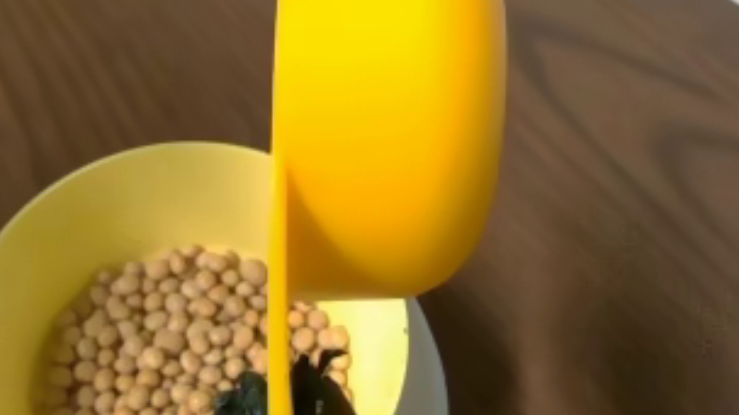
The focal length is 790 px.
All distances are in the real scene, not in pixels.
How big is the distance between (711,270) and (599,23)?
5.69 inches

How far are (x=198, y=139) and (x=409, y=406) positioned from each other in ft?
0.530

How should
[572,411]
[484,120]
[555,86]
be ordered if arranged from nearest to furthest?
[484,120] → [572,411] → [555,86]

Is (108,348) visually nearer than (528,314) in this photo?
Yes

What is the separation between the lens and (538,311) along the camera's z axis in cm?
31.3

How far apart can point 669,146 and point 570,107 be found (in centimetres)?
4.5

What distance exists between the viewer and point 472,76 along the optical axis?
103 mm

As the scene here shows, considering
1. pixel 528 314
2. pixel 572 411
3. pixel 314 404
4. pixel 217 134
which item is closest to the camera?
pixel 314 404

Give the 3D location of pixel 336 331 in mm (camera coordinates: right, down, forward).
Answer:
(-11, 38, 244)

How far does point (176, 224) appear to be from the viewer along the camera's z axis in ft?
0.829

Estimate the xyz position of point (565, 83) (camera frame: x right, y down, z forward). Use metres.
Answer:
(0.091, -0.059, 0.387)

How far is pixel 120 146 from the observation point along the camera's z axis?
33.9 cm

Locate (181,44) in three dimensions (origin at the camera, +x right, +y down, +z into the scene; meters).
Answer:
(-0.094, -0.081, 0.380)

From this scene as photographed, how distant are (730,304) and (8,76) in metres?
0.327

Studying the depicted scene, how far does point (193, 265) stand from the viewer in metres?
0.256

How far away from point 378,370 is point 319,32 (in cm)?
13.8

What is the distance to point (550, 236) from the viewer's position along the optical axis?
33.4 centimetres

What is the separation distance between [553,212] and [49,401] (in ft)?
0.701

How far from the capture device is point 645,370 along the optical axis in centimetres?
30.4

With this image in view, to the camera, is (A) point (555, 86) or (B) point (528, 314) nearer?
(B) point (528, 314)

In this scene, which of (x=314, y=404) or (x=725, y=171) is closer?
(x=314, y=404)

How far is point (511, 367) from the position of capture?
0.299 metres

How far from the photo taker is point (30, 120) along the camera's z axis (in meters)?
0.344
